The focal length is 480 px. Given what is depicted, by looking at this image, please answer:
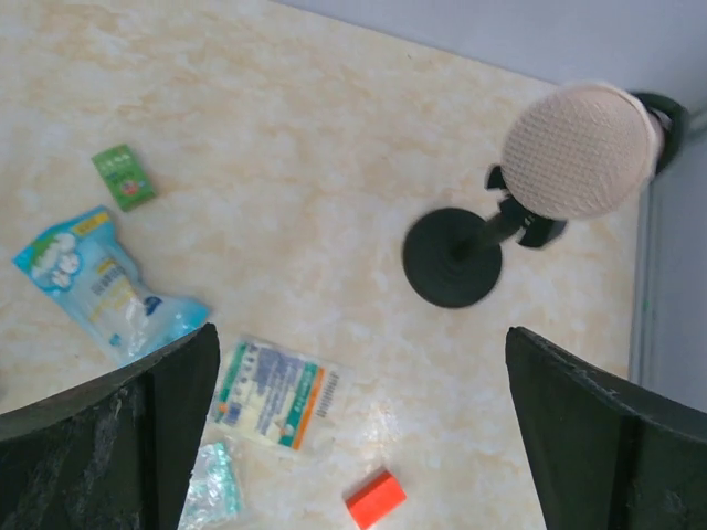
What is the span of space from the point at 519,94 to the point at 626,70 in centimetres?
12.0

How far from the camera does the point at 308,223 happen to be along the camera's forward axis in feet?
1.652

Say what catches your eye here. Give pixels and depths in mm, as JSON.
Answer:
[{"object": "black stand", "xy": [452, 261], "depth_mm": 501}]

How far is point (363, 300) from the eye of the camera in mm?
495

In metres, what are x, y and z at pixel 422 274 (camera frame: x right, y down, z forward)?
(0.072, 0.010, 0.496)

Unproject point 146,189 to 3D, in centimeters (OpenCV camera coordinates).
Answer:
(-20.0, -7.3, 47.0)

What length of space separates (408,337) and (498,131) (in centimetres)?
26.7

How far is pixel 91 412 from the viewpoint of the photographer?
8.2 centimetres

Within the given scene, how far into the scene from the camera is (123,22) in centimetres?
51.9

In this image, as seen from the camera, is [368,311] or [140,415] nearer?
[140,415]

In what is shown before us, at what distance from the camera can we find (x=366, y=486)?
0.454 m

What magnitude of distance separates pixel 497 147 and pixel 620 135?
41.6 cm

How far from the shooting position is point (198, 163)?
499mm

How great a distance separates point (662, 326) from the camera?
538 millimetres

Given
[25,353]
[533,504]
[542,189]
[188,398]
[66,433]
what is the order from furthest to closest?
[533,504]
[25,353]
[542,189]
[188,398]
[66,433]

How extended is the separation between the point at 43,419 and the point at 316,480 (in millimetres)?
419

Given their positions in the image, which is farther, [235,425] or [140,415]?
[235,425]

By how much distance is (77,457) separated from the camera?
0.077 meters
